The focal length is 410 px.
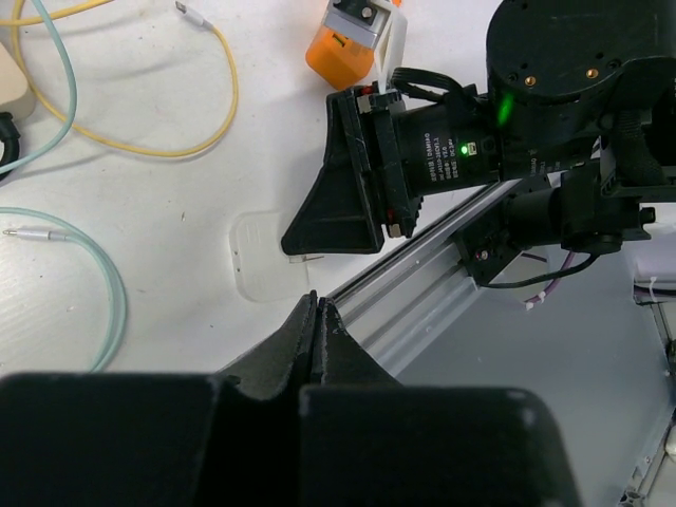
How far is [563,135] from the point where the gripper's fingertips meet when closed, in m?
0.147

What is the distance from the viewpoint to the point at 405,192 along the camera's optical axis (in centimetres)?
25.0

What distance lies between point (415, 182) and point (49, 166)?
22.6 centimetres

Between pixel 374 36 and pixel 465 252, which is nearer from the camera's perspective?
pixel 374 36

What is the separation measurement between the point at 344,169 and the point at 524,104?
116mm

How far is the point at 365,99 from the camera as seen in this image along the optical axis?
233 mm

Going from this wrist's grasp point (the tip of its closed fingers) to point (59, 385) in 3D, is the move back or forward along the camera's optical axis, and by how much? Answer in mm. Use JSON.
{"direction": "back", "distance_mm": 115}

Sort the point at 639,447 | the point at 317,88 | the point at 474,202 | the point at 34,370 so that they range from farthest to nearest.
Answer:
the point at 639,447 > the point at 474,202 > the point at 317,88 > the point at 34,370

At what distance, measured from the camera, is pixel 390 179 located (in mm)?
250

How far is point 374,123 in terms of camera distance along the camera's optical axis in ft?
0.795

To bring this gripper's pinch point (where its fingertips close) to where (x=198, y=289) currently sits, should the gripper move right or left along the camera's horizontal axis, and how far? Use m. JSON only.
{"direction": "left", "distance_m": 0.093}

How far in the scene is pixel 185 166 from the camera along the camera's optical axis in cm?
29.7

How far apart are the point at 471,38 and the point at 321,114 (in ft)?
0.839

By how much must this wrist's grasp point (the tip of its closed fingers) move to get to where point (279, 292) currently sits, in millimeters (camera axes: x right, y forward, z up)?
(-40, 181, -11)

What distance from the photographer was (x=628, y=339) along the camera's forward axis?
0.655 meters

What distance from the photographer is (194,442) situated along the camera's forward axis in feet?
0.106

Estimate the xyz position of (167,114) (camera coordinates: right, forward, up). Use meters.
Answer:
(-0.120, 0.293, 0.101)

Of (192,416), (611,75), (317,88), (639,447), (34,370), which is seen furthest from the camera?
(639,447)

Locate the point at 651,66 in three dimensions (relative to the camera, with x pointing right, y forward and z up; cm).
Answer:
(12.1, 15.8, 7.3)

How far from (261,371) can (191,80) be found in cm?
28.5

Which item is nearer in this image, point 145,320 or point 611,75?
point 611,75

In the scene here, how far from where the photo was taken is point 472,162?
24.5cm

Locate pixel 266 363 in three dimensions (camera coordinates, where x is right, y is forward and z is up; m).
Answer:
(-0.015, 0.086, -0.023)

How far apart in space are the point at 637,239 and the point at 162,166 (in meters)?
0.411

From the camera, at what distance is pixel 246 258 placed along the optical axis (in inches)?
12.47

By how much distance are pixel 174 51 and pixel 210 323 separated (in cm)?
20.0

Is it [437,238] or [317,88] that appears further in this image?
[437,238]
